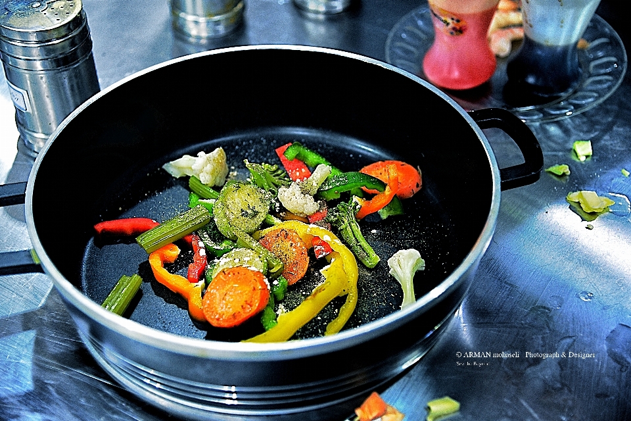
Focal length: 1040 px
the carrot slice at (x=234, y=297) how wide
4.2 centimeters.
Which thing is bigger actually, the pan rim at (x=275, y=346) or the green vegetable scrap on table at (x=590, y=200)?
The pan rim.
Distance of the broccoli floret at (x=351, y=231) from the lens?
68.1 centimeters.
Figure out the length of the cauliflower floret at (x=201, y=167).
4.5 centimeters.
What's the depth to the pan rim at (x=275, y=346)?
54.0 centimeters.
